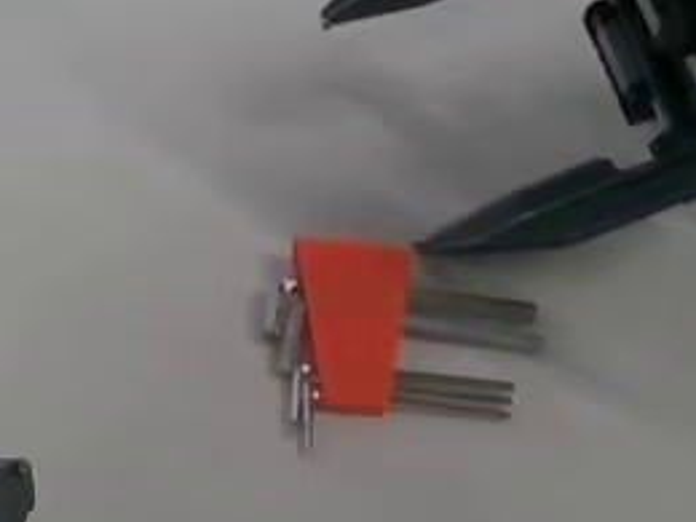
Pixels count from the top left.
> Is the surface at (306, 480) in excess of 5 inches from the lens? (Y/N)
Y
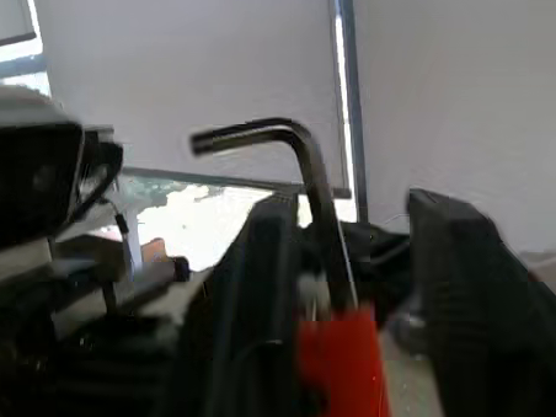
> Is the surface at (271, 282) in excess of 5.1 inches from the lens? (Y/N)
N
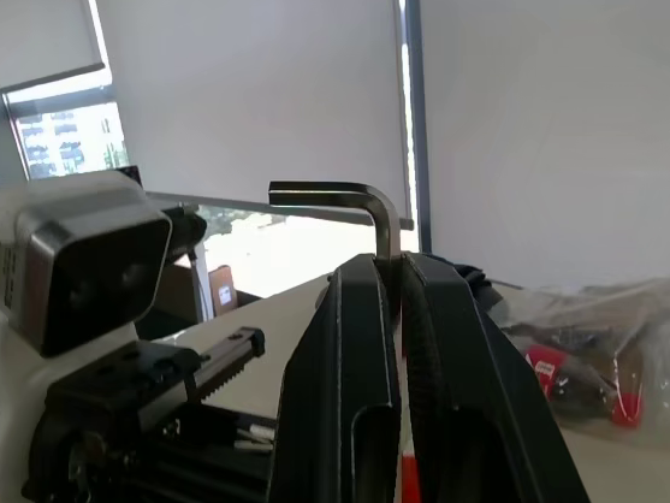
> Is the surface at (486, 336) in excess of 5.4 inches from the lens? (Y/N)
N
